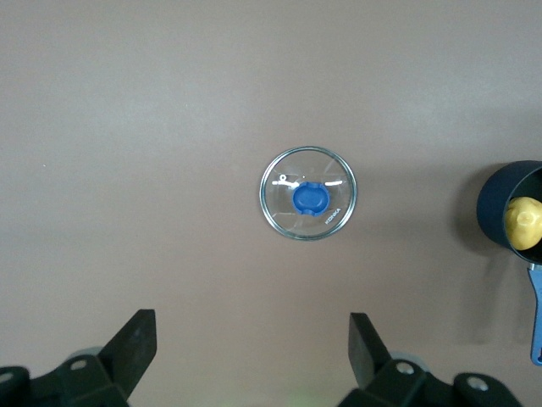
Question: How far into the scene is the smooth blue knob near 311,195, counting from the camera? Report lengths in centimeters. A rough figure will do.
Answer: About 54 centimeters from the camera.

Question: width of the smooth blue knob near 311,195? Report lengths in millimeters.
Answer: The smooth blue knob near 311,195: about 63 millimeters.

